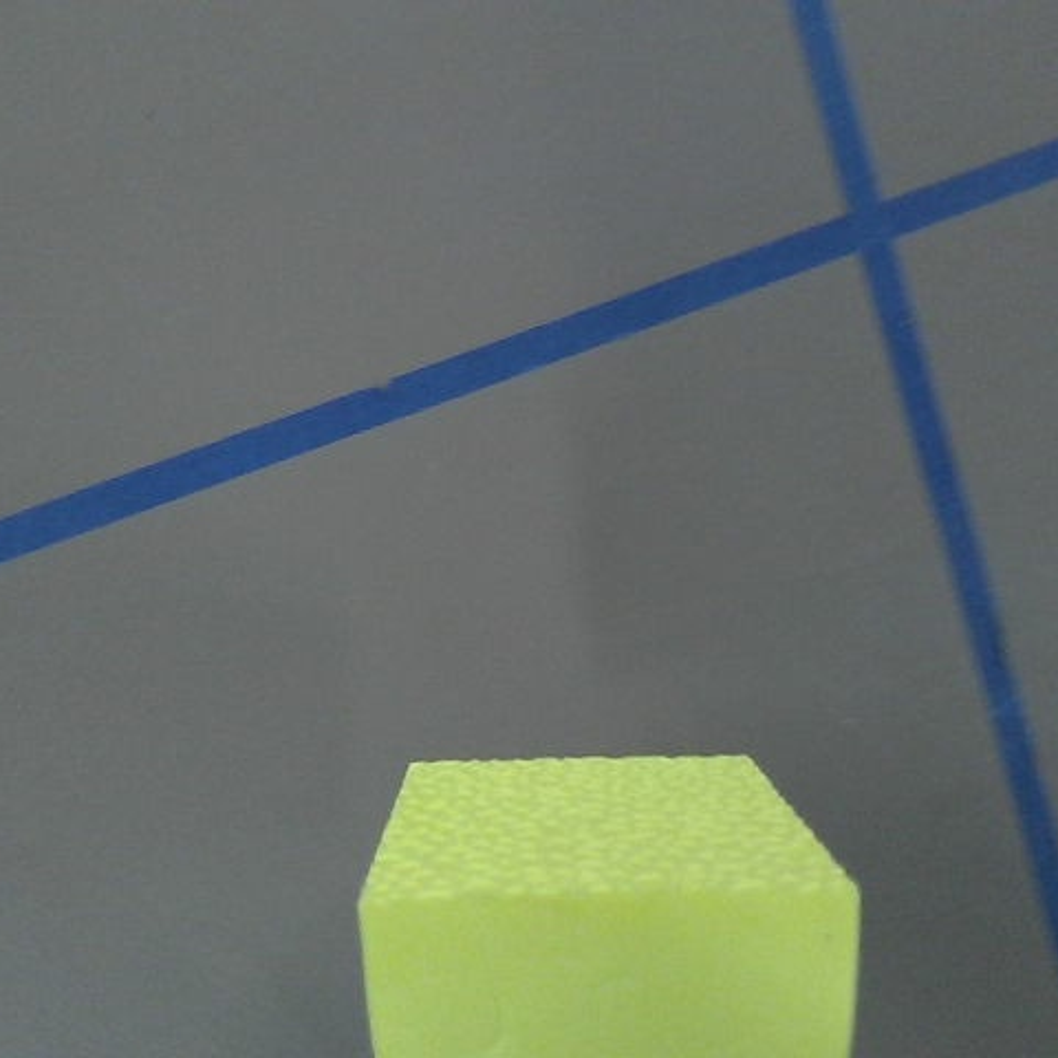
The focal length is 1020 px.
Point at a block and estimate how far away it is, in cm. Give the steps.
Pixel: (580, 904)
Edges: (360, 907), (858, 907)
Size in the image = 858 − 360 = 498 px
Actual size ≈ 5.3 cm
Depth = focal length × actual size / size in the image = 1020 × 5.3 / 498 = 10.9 cm
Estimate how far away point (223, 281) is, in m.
0.26
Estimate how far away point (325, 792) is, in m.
0.28
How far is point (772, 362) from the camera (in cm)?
28.4
